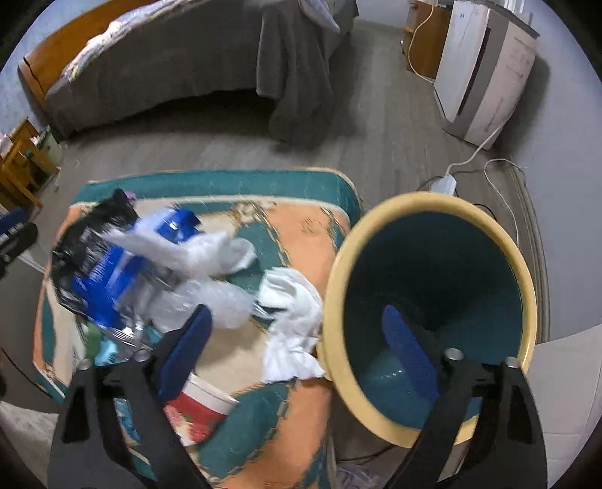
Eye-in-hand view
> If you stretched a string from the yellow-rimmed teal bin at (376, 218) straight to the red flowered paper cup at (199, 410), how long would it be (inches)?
9.2 inches
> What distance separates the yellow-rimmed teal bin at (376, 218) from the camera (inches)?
8.1 inches
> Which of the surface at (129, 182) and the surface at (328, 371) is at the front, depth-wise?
the surface at (328, 371)
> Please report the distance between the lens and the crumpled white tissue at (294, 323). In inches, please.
6.7 inches
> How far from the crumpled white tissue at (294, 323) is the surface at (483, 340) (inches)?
10.6 inches
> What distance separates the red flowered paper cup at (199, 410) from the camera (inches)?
5.7 inches
